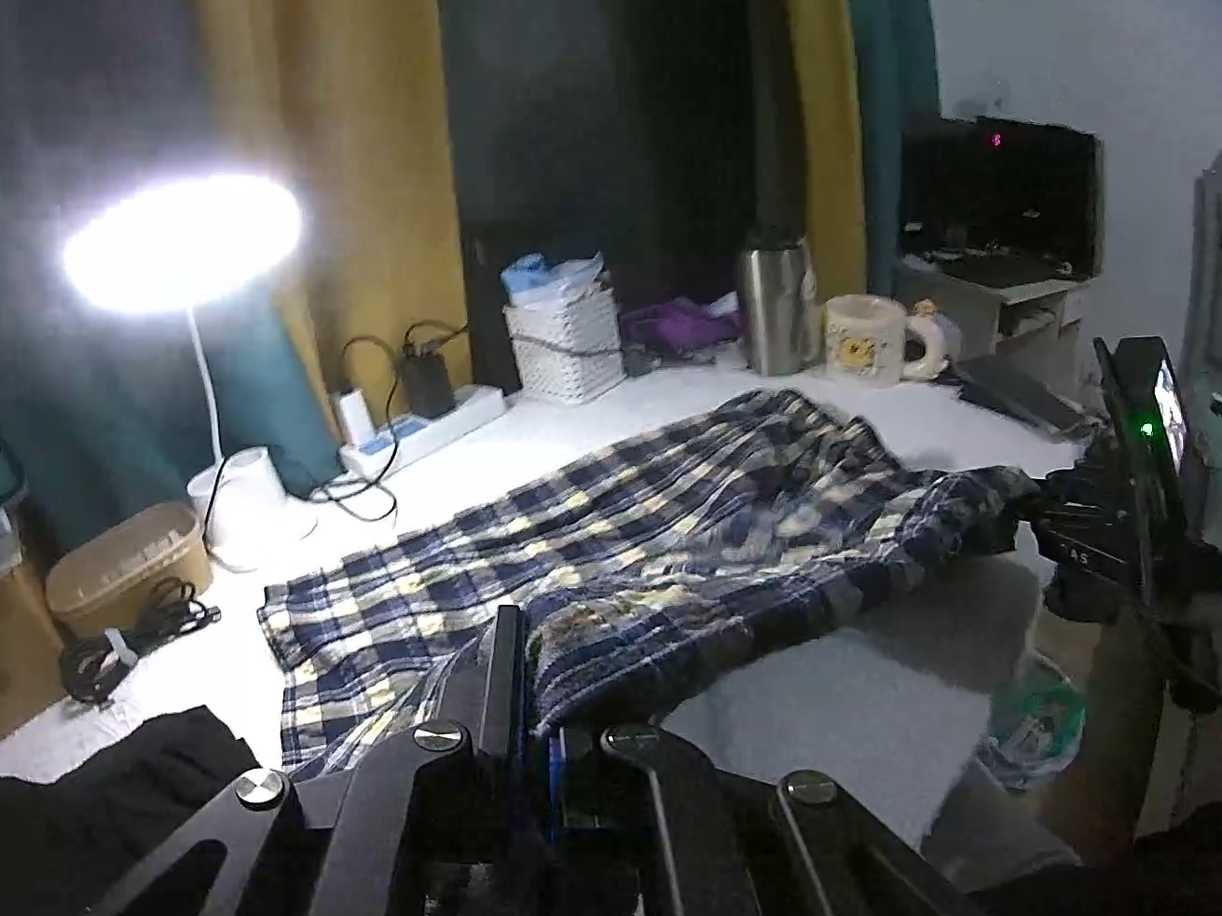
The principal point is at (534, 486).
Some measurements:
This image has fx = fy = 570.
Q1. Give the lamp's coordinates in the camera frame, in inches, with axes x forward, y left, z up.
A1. (12.0, 9.4, 6.1)

